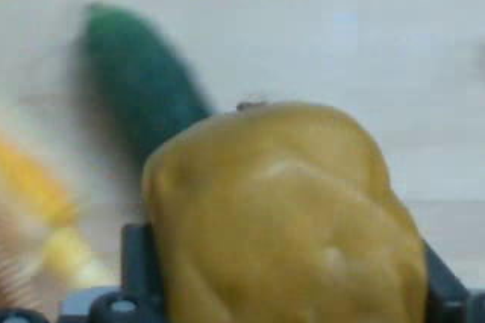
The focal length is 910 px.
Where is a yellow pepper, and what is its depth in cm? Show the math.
Pixel: (291, 250)
Endpoints: (165, 275), (422, 249)
Size in pixels = √((422 - 165)² + (275 - 249)²) = 258 px
True size ≈ 4.3 cm
Distance from the camera = focal length · true size / size in pixels = 910 · 4.3 / 258 = 15.2 cm
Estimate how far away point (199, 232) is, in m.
0.151
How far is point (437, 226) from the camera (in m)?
0.382
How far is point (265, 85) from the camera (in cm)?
40.4
